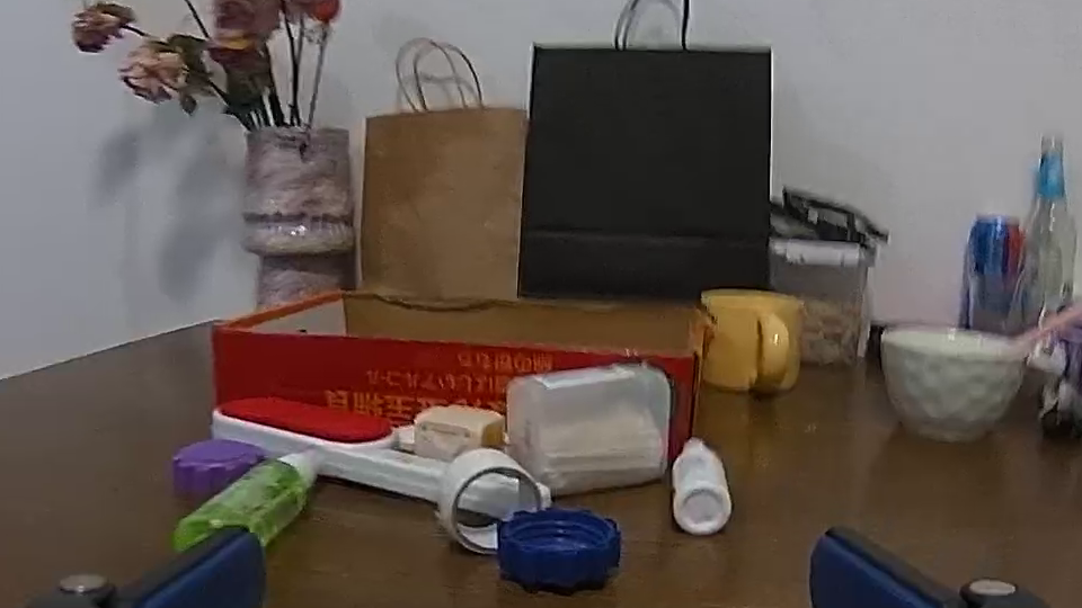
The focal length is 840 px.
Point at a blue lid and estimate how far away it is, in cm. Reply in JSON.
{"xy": [559, 546], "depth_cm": 34.2}
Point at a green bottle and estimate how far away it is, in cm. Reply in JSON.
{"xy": [247, 501], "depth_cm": 35.7}
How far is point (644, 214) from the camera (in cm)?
85.0
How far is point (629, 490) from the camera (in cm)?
47.1
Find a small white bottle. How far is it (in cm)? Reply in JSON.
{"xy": [700, 484], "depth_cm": 40.4}
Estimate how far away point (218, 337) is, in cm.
54.6
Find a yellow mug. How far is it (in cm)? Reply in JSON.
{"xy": [751, 338], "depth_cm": 71.0}
